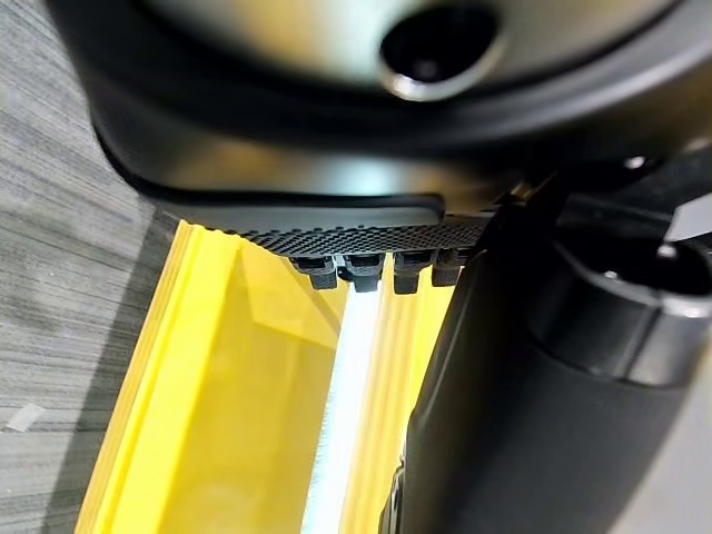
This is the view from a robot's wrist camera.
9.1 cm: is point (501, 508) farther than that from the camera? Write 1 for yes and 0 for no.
0
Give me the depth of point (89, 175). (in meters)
Looks like 0.586 m.
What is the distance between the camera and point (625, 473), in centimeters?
Point (625, 473) sits about 5.3 cm away.
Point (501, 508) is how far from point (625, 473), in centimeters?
About 2.2 cm apart.
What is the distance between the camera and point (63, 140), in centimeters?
About 55.0 cm.
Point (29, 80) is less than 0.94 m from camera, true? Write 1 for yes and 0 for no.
1
